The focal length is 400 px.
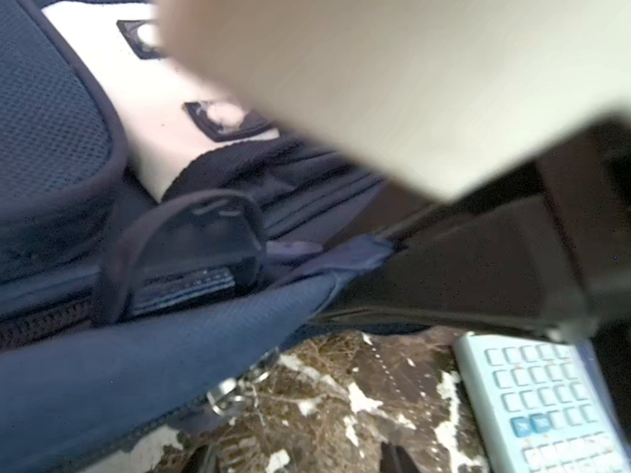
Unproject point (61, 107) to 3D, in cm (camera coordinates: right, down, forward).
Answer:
(-7.5, -3.5, 11.5)

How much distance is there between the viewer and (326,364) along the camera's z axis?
0.194 meters

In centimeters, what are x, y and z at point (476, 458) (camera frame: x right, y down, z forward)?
(7.8, 10.2, 20.1)

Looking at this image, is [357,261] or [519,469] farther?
[519,469]

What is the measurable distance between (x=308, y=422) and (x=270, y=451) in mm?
20

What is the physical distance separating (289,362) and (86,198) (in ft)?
0.383

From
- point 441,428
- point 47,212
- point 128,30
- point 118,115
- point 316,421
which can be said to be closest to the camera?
point 47,212

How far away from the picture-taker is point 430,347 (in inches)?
8.79

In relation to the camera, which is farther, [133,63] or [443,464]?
[443,464]

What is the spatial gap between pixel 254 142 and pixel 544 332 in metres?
0.102

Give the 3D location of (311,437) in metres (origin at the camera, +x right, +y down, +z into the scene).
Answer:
(-0.002, 0.082, 0.175)

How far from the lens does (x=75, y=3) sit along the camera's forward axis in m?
0.161

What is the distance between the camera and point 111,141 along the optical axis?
0.379 feet

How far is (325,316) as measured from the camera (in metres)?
0.107

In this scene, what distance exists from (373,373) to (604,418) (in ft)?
0.440

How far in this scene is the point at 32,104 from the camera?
111 mm

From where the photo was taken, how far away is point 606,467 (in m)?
0.209

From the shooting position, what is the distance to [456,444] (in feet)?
0.657

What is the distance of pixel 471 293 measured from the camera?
7.8cm

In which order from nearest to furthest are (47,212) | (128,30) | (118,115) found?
1. (47,212)
2. (118,115)
3. (128,30)

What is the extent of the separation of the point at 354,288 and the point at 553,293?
46 mm

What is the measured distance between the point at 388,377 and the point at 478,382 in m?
0.047

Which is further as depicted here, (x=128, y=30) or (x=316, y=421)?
(x=316, y=421)
